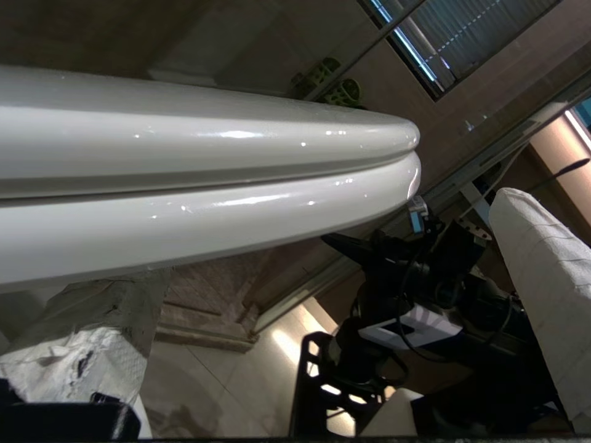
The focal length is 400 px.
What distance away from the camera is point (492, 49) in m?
1.410

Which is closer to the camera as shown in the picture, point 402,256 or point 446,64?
point 402,256

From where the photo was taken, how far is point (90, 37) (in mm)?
926

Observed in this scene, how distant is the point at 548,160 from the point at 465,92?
1.329 feet

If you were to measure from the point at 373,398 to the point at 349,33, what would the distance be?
1267 millimetres

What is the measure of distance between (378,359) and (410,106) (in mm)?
1161

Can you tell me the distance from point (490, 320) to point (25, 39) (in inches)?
39.41

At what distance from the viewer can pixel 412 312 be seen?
542 mm

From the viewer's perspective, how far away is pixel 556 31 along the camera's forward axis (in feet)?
4.436

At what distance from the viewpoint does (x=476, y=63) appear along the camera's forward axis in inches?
56.28

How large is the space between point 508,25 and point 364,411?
55.59 inches

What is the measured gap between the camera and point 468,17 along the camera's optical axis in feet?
4.616

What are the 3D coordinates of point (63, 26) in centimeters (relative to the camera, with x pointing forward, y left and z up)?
(85.7, 49.5, 41.7)

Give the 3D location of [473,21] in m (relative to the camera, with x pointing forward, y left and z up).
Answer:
(1.406, -0.630, 0.706)

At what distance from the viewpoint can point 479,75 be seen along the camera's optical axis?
1433mm

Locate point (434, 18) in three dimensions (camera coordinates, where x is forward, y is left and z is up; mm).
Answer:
(1429, -500, 727)

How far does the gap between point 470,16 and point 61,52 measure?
1.297m

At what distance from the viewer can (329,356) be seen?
61.4cm

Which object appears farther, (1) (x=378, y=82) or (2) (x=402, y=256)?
(1) (x=378, y=82)

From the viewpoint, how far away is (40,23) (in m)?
0.817

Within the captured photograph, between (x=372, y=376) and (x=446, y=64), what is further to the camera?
(x=446, y=64)
